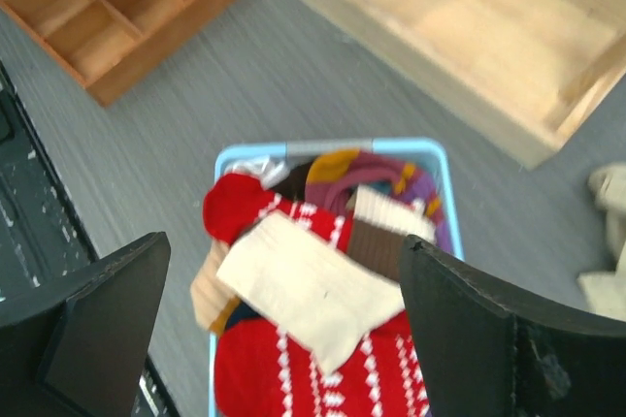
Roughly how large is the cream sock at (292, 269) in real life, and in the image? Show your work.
Physical size ~ 12.0 cm
Endpoints: (249, 232), (366, 333)
Size in the image = sqrt((366 - 249)**2 + (333 - 232)**2) = 155 px
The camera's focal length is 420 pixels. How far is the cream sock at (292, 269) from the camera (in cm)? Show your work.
Distance from the camera = focal length * physical size / size in the image = 420 * 12.0 / 155 = 32.5 cm
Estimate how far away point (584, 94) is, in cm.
43.1
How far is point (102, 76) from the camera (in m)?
0.460
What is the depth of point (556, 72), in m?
0.491
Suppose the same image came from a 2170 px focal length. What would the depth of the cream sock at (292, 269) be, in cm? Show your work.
Distance from the camera = focal length * physical size / size in the image = 2170 * 12.0 / 155 = 168.0 cm
